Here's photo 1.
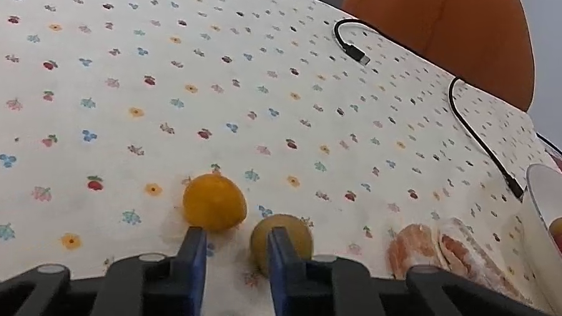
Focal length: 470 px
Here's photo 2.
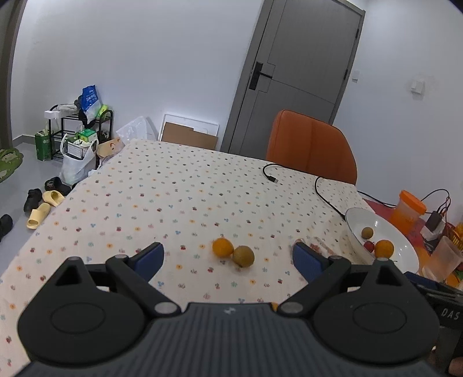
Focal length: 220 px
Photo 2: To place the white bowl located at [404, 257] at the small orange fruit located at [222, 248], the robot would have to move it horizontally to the left in the image.
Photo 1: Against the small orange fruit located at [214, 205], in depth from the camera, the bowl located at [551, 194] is farther.
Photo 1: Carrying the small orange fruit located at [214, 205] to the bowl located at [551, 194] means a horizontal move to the right in the frame.
